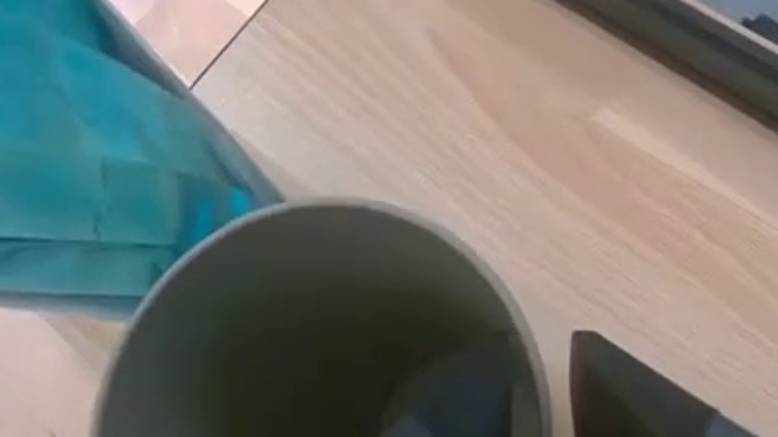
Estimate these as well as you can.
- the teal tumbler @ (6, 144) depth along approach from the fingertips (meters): 0.03
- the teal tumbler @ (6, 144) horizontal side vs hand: left
